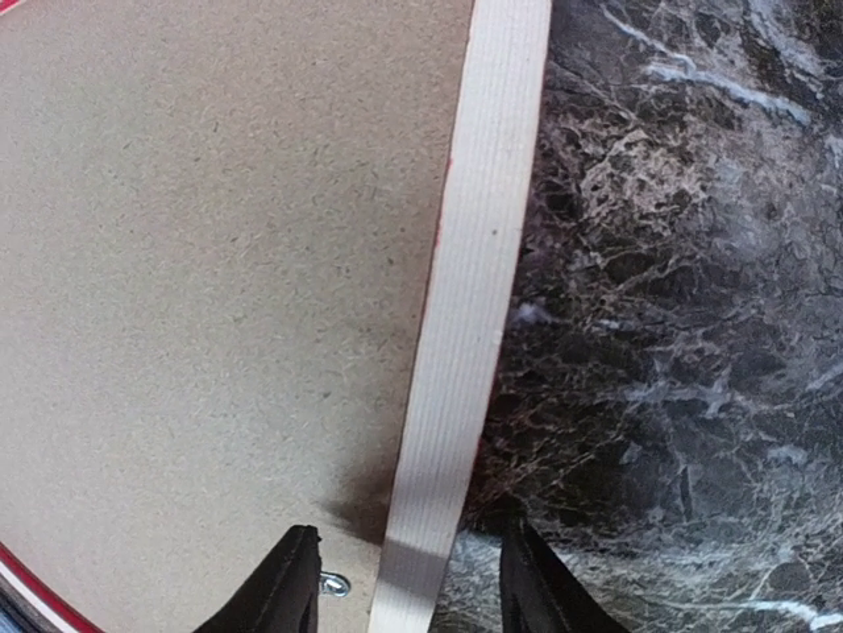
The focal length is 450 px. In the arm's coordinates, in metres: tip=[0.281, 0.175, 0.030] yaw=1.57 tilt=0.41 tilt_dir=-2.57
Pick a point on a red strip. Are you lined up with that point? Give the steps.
Red strip: pixel (66, 612)
Going straight down, the gripper lands at: (417, 532)
Gap right in the image ≈ -0.196 m
Gap up in the image ≈ -0.114 m
Image right, in the arm's axes = (cos(yaw), sin(yaw)) = (cos(1.57), sin(1.57)) = (0.001, 1.000)
Image up, in the arm's axes = (-sin(yaw), cos(yaw)) = (-1.000, 0.001)
Move = gap right × image right + gap up × image up = -0.196 × (0.001, 1.000) + (-0.114) × (-1.000, 0.001) = (0.114, -0.196) m
New position = tip + move = (0.281, 0.175) + (0.114, -0.196) = (0.395, -0.021) m
Length of the move = √(0.114² + (-0.196)²) = 0.227 m
Lined up (within 0.02 m)? 0.227 ≥ 0.02, so no
